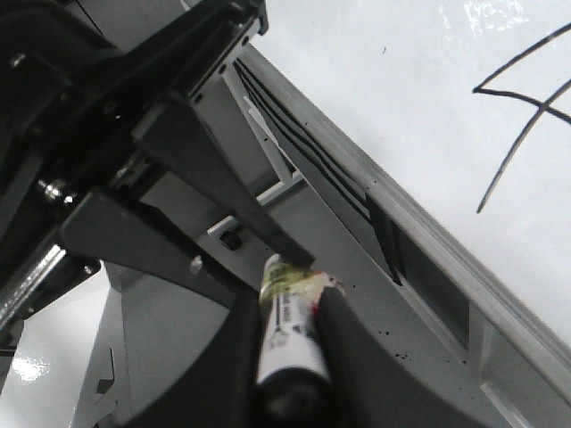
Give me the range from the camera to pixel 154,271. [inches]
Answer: approximately 6.2 in
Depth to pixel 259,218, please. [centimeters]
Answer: approximately 14.2 cm
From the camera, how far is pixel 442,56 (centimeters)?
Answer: approximately 24.3 cm
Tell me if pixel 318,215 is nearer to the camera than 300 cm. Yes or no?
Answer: yes
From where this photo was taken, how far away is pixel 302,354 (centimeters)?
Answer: approximately 8.2 cm
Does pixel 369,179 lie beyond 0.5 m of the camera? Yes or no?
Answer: no
